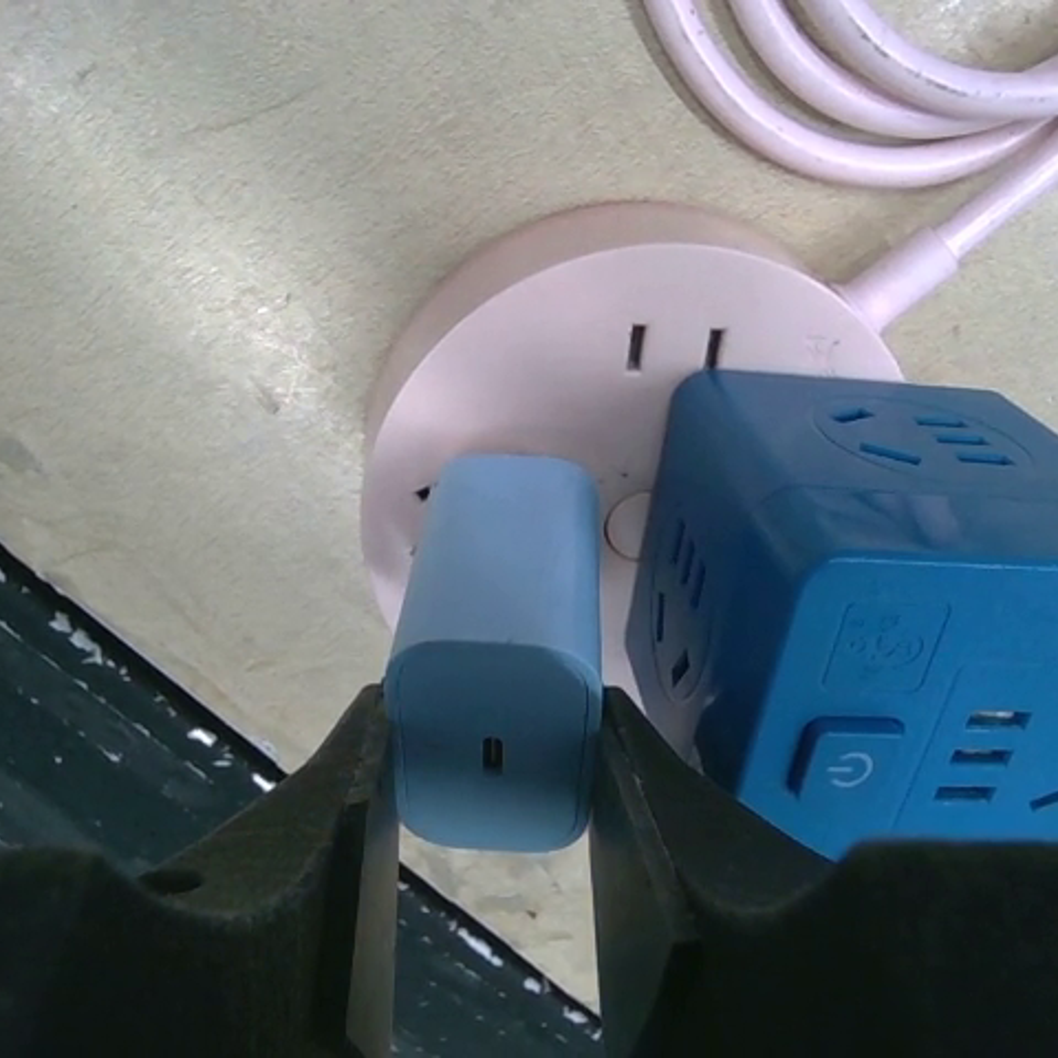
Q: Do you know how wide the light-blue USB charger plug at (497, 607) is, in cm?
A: 2.5 centimeters
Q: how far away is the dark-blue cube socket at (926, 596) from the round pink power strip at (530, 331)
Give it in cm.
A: 7.2 centimeters
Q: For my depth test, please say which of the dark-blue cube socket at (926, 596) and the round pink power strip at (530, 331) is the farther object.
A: the round pink power strip
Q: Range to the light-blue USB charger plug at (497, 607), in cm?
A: 12.2 centimeters
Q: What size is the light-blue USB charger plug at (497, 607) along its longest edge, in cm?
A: 6.0 centimeters
